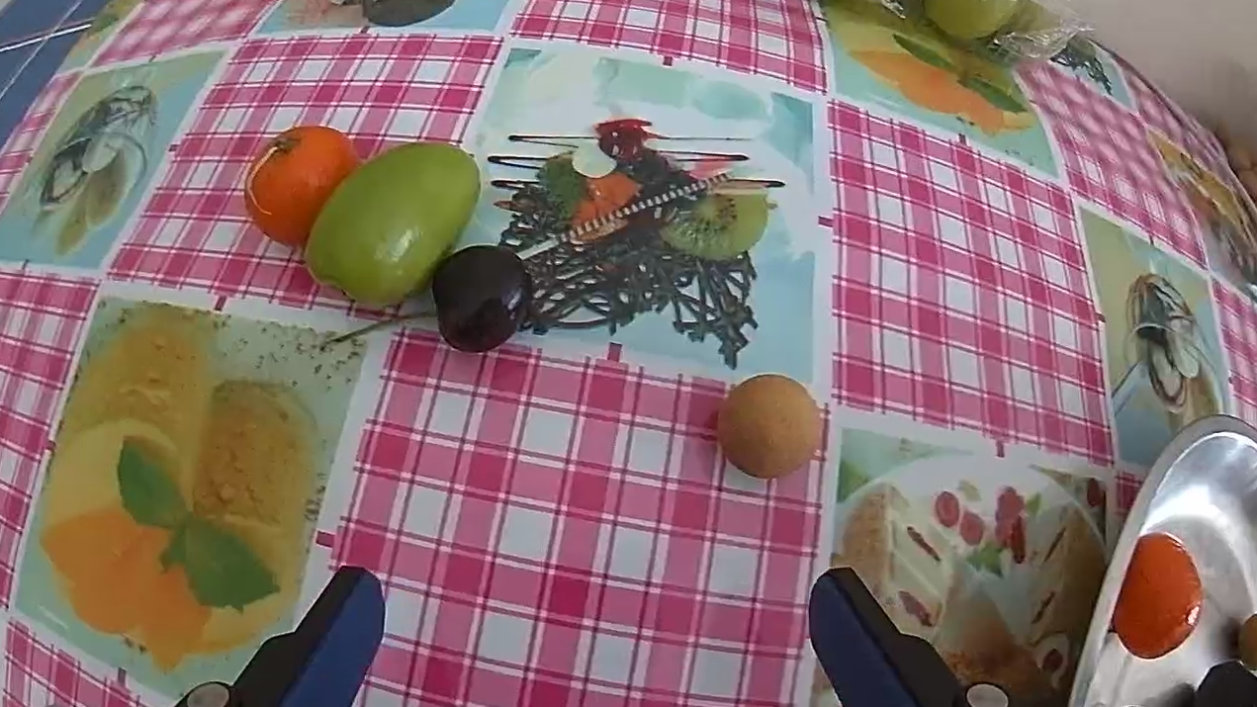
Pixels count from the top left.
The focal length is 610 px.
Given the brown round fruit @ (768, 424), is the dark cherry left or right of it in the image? left
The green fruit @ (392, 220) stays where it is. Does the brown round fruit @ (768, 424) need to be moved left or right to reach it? left
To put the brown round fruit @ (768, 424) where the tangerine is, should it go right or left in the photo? left
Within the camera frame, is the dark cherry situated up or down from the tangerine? down
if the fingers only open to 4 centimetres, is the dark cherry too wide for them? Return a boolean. false
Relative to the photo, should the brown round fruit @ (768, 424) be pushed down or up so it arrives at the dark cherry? up
